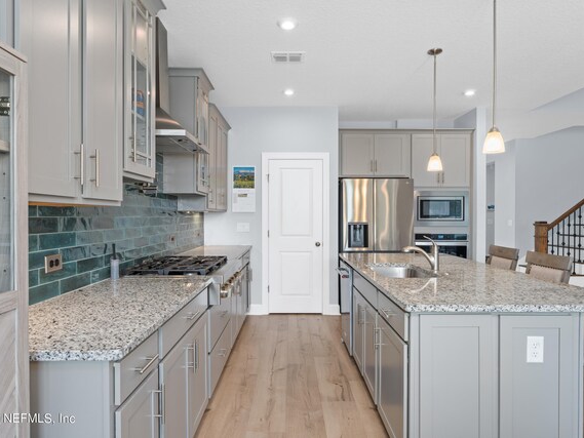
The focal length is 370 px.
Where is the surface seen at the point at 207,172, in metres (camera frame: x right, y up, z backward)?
(-0.83, 0.45, -3.65)

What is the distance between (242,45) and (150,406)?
8.71ft

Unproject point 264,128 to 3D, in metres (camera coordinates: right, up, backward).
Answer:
(-0.35, 1.14, -4.69)

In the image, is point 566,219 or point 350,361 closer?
point 350,361

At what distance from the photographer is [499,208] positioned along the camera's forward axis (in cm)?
758

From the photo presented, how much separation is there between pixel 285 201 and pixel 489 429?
11.2ft

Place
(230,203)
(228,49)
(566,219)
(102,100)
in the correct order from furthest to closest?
(566,219)
(230,203)
(228,49)
(102,100)

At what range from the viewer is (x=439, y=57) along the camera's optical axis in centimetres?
325

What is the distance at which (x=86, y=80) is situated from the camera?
1442 millimetres

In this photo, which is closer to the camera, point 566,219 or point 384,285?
point 384,285

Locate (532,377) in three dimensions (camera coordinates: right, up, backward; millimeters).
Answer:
(1058, -701, -1646)

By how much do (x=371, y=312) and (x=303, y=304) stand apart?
93.3 inches

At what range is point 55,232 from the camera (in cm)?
180

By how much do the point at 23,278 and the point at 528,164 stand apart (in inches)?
324

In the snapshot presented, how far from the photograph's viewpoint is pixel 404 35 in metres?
2.84

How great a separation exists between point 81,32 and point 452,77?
11.1ft

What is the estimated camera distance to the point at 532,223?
716 centimetres

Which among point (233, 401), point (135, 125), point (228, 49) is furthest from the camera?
point (228, 49)

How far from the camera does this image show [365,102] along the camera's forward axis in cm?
449

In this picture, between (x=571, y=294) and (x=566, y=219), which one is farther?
(x=566, y=219)

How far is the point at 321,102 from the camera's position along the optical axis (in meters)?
4.47

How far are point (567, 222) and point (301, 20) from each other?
6808 millimetres

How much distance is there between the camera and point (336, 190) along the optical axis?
15.3 ft
